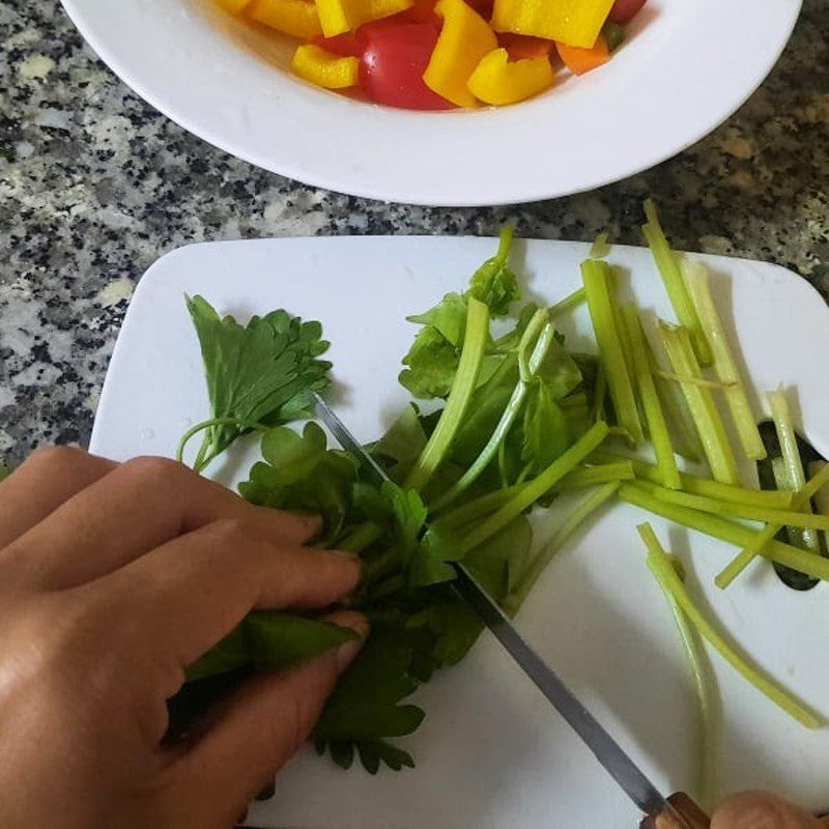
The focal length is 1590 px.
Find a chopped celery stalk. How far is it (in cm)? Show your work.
Location: (697, 676)
Edge pixels: (648, 524), (710, 804)
Apparent span = √((710 − 648)² + (804 − 524)²) = 287 px
Real span ≈ 8.1 cm
Depth = focal length × real span / apparent span = 1590 × 8.1 / 287 = 44.9 cm
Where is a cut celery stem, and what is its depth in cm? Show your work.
Location: (720, 641)
Edge pixels: (639, 530), (805, 726)
Apparent span = √((805 − 639)² + (726 − 530)²) = 257 px
Real span ≈ 7.4 cm
Depth = focal length × real span / apparent span = 1590 × 7.4 / 257 = 45.8 cm
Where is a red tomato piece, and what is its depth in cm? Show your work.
Location: (400, 66)
Edge pixels: (387, 25), (413, 109)
Apparent span = √((413 − 387)² + (109 − 25)²) = 88 px
Real span ≈ 2.8 cm
Depth = focal length × real span / apparent span = 1590 × 2.8 / 88 = 50.6 cm
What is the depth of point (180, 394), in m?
0.49
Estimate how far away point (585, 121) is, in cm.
47.6
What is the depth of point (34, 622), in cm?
36.7
